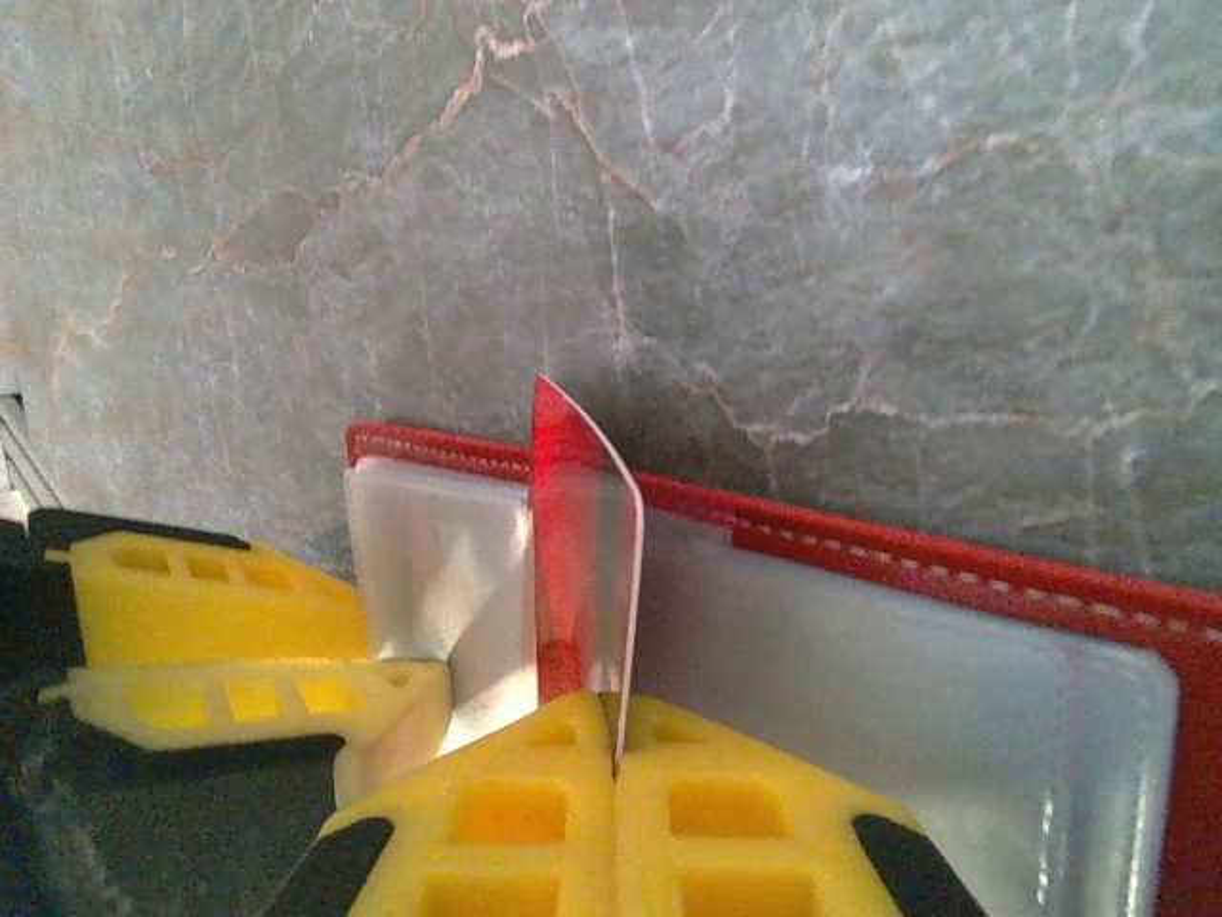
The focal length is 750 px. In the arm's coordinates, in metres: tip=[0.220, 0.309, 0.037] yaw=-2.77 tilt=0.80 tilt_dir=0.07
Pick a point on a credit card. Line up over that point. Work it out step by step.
Credit card: pixel (577, 554)
Going straight down, the gripper lands at: (681, 696)
Error right in the image ≈ -0.020 m
Error up in the image ≈ 0.015 m
Image right, in the arm's axes = (cos(yaw), sin(yaw)) = (cos(-2.77), sin(-2.77)) = (-0.932, -0.363)
Image up, in the arm's axes = (-sin(yaw), cos(yaw)) = (0.363, -0.932)
Move = error right × image right + error up × image up = -0.020 × (-0.932, -0.363) + 0.015 × (0.363, -0.932) = (0.024, -0.007) m
Target = tip + move = (0.220, 0.309) + (0.024, -0.007) = (0.244, 0.302) m
Length of the move = √(0.024² + (-0.007)²) = 0.025 m
Lined up before the move (within 0.02 m)? 0.025 ≥ 0.02, so no
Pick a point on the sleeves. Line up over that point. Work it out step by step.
Sleeves: pixel (898, 669)
Going straight down, the gripper lands at: (681, 696)
Error right in the image ≈ 0.028 m
Error up in the image ≈ 0.014 m
Image right, in the arm's axes = (cos(yaw), sin(yaw)) = (cos(-2.77), sin(-2.77)) = (-0.932, -0.363)
Image up, in the arm's axes = (-sin(yaw), cos(yaw)) = (0.363, -0.932)
Move = error right × image right + error up × image up = 0.028 × (-0.932, -0.363) + 0.014 × (0.363, -0.932) = (-0.021, -0.023) m
Target = tip + move = (0.220, 0.309) + (-0.021, -0.023) = (0.199, 0.286) m
Length of the move = √((-0.021)² + (-0.023)²) = 0.031 m
Lined up before the move (within 0.02 m)? 0.031 ≥ 0.02, so no
